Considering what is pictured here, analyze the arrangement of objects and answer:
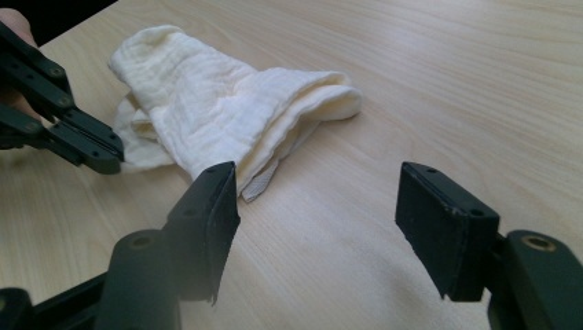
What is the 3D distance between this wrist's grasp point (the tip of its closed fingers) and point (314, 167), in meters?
0.069

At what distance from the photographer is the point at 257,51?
27.1 cm

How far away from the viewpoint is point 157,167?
0.702 feet

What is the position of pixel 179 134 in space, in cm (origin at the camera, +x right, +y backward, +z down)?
(-7.1, -18.9, -1.9)

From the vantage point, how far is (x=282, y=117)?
180mm

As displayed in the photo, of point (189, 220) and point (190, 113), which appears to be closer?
point (189, 220)

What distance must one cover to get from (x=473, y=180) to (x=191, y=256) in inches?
5.68

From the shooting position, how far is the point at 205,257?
0.068 meters

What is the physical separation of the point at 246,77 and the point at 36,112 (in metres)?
0.139

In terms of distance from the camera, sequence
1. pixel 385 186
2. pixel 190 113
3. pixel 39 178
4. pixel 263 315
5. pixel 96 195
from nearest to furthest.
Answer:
pixel 263 315 < pixel 385 186 < pixel 190 113 < pixel 96 195 < pixel 39 178

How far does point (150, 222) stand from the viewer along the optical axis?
187 mm

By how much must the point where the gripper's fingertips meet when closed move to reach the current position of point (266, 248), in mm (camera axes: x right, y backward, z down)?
(-22, -46, 38)

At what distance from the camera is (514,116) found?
0.552 ft

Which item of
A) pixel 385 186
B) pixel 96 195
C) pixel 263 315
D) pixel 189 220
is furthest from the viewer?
pixel 96 195

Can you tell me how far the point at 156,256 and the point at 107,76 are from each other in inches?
12.82

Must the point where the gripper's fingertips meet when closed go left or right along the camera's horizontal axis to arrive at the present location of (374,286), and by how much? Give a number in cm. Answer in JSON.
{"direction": "right", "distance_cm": 2.9}

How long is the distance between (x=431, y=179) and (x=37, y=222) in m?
0.258

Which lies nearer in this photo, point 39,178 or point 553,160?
point 553,160

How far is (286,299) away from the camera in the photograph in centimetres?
14.1

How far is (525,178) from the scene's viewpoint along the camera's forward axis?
0.147 meters

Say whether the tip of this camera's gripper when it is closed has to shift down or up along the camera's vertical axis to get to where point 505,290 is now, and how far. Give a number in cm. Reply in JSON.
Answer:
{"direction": "down", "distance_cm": 2.0}

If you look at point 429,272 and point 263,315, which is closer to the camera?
point 429,272

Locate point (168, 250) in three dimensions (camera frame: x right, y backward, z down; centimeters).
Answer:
(-2.6, -6.4, 1.9)

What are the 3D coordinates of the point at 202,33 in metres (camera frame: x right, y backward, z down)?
(-0.094, -0.317, -0.139)

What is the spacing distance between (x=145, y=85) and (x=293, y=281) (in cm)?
15.8

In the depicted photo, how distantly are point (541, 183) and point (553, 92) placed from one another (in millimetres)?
65

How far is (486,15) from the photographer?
0.223 metres
